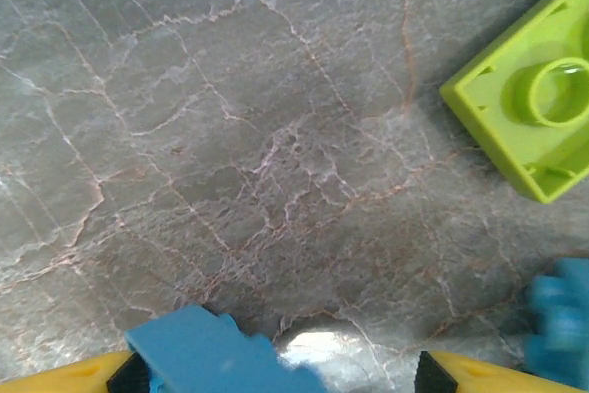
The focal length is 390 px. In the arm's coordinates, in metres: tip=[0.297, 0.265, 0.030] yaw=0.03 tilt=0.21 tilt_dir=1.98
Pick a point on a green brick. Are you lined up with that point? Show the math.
Green brick: at (535, 94)
Going straight down, the gripper lands at: (285, 339)
Offset right in the image ~ 0.050 m
Offset up in the image ~ 0.063 m
Image right, in the arm's axes = (cos(yaw), sin(yaw)) = (cos(0.03), sin(0.03)) = (1.000, 0.030)
Image up, in the arm's axes = (-sin(yaw), cos(yaw)) = (-0.030, 1.000)
Move = offset right * image right + offset up * image up = 0.050 * (1.000, 0.030) + 0.063 * (-0.030, 1.000) = (0.048, 0.065) m
New position = tip + move = (0.297, 0.265) + (0.048, 0.065) = (0.345, 0.330) m
Length of the move = sqrt(0.048**2 + 0.065**2) = 0.081 m
Lined up (within 0.02 m)? 0.081 >= 0.02, so no
